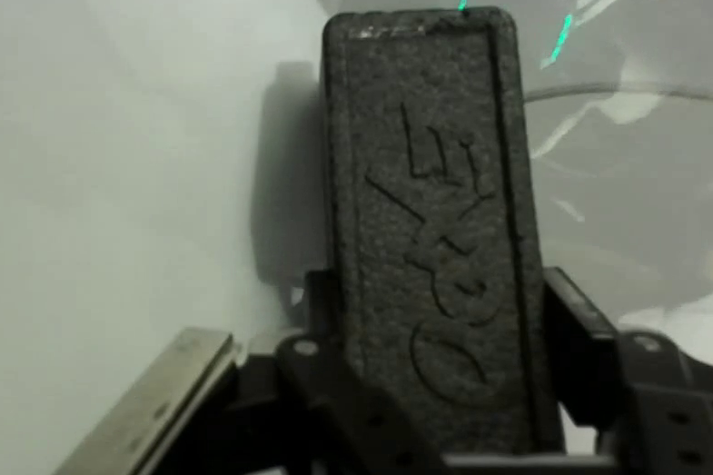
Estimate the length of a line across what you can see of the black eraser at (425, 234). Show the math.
Actual size ≈ 4.9 cm
Opposite edges: (330, 246), (535, 222)
Size in pixels = √((535 - 330)² + (246 - 222)²) = 206 px
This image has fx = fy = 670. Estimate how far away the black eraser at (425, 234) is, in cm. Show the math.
Distance from the camera = focal length × actual size / size in pixels = 670 × 4.9 / 206 = 15.9 cm
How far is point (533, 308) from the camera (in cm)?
15.5
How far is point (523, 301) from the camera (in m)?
0.155
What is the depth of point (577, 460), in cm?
9.9
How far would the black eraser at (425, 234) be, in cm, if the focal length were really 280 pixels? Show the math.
Distance from the camera = focal length × actual size / size in pixels = 280 × 4.9 / 206 = 6.7 cm
